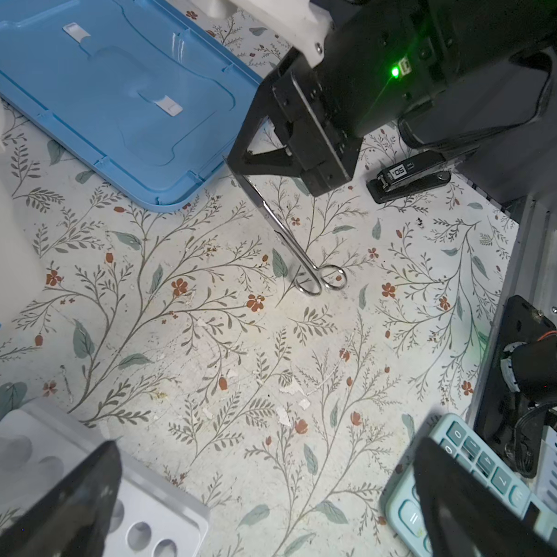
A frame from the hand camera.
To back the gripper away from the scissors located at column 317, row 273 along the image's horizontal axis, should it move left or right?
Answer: left
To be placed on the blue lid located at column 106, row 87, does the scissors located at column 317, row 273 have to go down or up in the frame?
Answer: up
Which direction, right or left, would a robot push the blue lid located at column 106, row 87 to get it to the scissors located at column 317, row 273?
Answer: right
